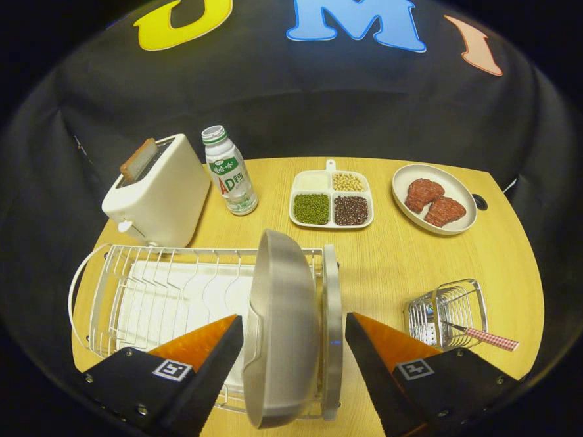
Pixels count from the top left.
how far is the dish rack at pixel 135,298 from pixel 455,238 in real life
632 mm
Depth reading at the dish rack at pixel 135,298?
302 mm
checking depth order, pixel 284,82 or pixel 136,262 nearer the camera?
pixel 136,262
How far is pixel 159,321 from where the picture was taken?
271 mm
100 mm: is pixel 455,238 farther than that from the camera? Reply YES or NO.
YES
